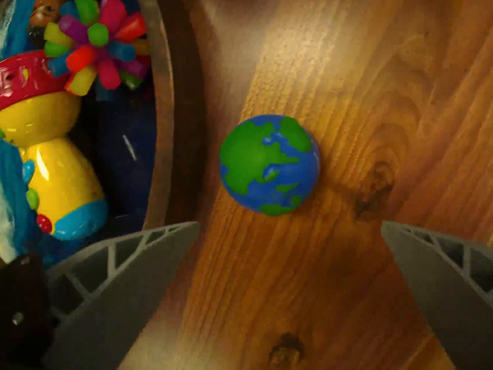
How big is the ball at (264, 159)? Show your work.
Physical size ≈ 5.9 cm
Opposite edges: (234, 128), (304, 200)
Size in pixels = sqrt((304 - 234)^2 + (200 - 128)^2) = 100 px
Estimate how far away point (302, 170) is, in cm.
15.7
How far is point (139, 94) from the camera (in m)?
0.216
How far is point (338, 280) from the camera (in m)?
0.217
